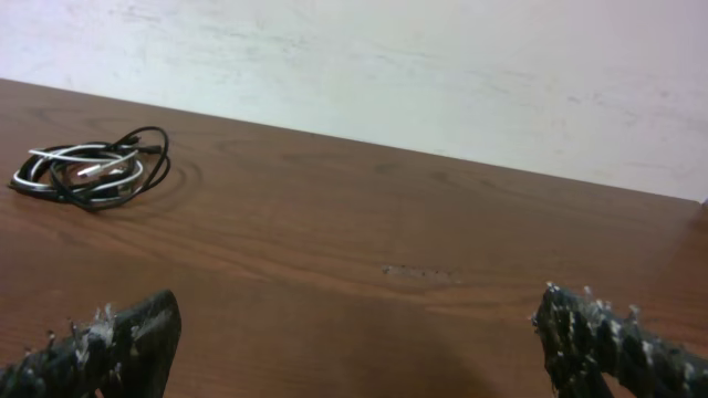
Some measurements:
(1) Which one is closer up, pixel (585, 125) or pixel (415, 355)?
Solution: pixel (415, 355)
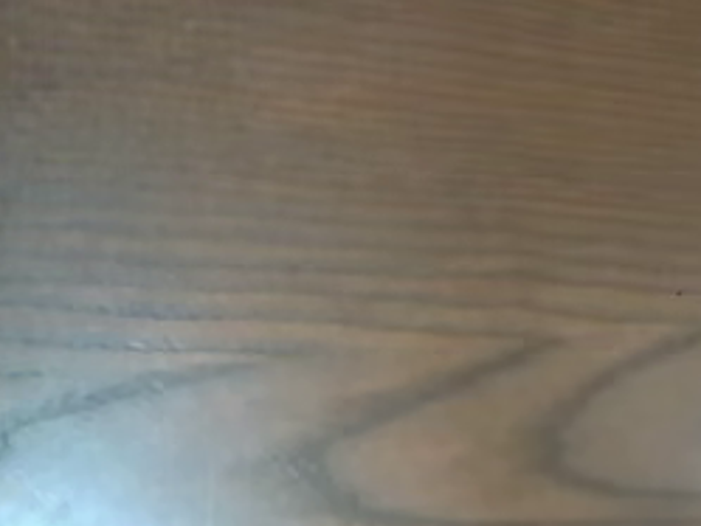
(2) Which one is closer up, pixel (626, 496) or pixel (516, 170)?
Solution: pixel (516, 170)
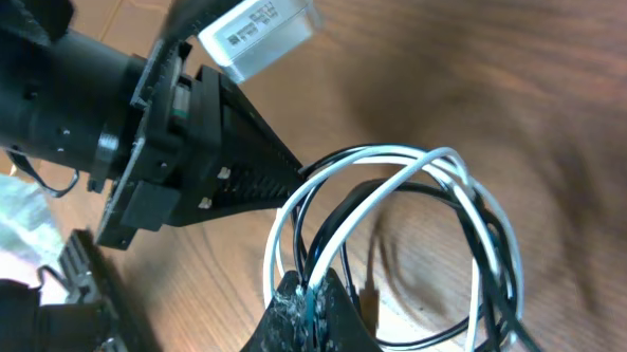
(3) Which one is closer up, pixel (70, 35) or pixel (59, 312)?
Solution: pixel (70, 35)
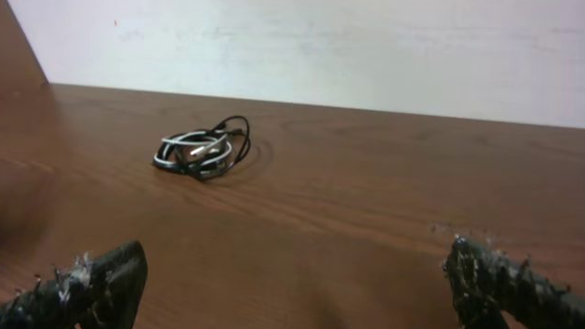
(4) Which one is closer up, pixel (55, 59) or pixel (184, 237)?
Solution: pixel (184, 237)
